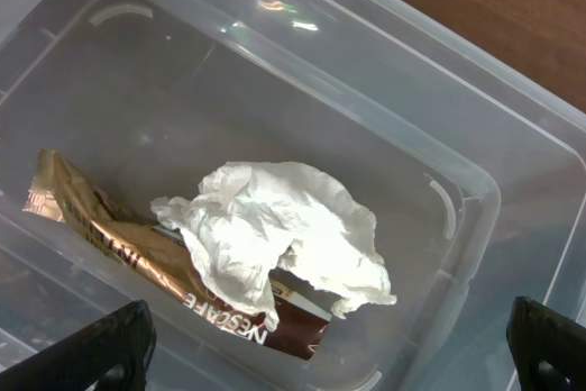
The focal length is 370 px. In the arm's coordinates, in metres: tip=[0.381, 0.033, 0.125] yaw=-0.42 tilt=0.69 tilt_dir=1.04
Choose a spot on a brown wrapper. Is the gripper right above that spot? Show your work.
Brown wrapper: at (67, 200)
Spot straight below the gripper: (314, 295)
Offset right in the picture ≈ -0.129 m
Offset up in the picture ≈ 0.046 m
Picture right, in the arm's axes = (cos(yaw), sin(yaw)) = (cos(-0.42), sin(-0.42)) = (0.913, -0.408)
Picture up, in the arm's axes = (-sin(yaw), cos(yaw)) = (0.408, 0.913)
Move = offset right · picture right + offset up · picture up = -0.129 · (0.913, -0.408) + 0.046 · (0.408, 0.913) = (-0.099, 0.095) m
Goal = tip + move = (0.381, 0.033) + (-0.099, 0.095) = (0.282, 0.128) m
Distance to move = √((-0.099)² + 0.095²) = 0.137 m
Lined up (within 0.02 m)? 0.137 ≥ 0.02, so no
